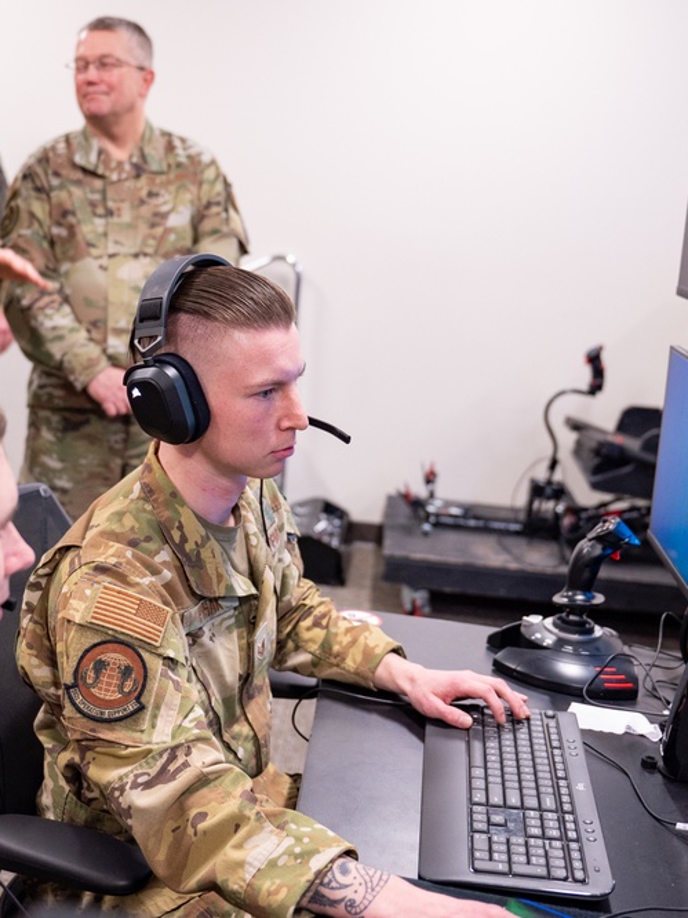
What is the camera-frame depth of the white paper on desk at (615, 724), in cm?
160.8
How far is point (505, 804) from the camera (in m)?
1.338
